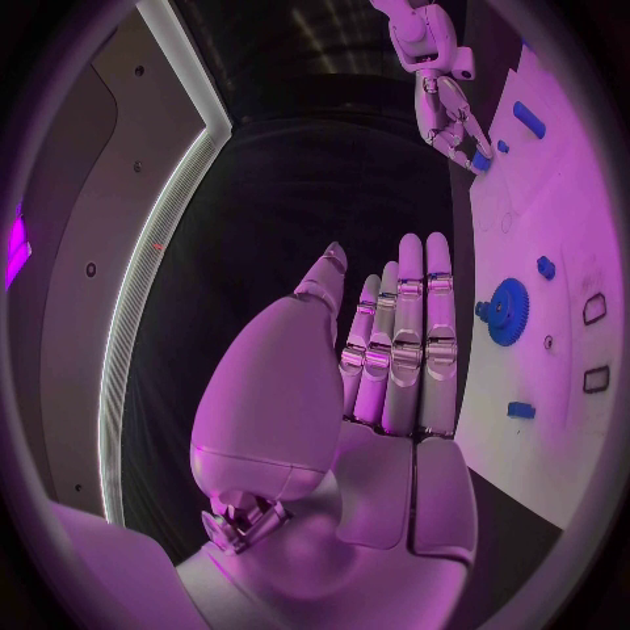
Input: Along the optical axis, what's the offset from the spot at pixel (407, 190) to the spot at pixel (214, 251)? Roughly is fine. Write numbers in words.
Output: one hundred thirty-six millimetres
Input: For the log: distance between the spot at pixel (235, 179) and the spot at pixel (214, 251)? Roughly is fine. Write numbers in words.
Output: three hundred fifty-one millimetres
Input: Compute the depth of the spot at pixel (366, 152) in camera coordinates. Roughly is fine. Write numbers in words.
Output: six hundred forty-one millimetres
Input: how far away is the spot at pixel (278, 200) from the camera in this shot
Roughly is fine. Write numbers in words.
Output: six hundred seventy-nine millimetres
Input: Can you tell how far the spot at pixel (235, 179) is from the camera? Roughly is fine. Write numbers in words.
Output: seven hundred eighty-two millimetres
